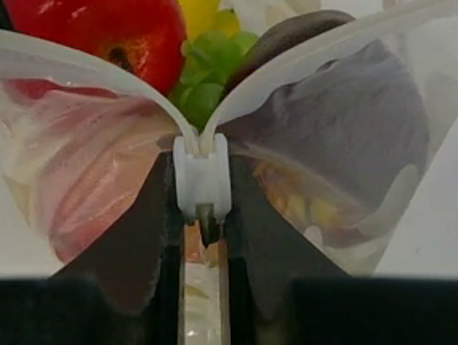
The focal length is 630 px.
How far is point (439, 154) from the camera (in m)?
0.349
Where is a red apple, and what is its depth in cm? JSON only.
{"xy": [93, 10], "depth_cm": 23.3}
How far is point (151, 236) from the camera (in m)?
0.094
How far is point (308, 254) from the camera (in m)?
0.088
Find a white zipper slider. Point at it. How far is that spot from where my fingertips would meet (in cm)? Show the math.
Where the fingertips would meet: at (204, 170), depth ≈ 14.9 cm
White zipper slider: at (202, 170), depth ≈ 11.5 cm
Ahead = object depth - fingertip depth = 11.5 - 14.9 = -3.4 cm
Right of the fingertips ≈ 0.0 cm
Down from the fingertips ≈ -0.4 cm
Distance = sqrt(ahead^2 + right^2 + down^2) = sqrt((-3.4)^2 + 0.0^2 + (-0.4)^2) = 3.4 cm
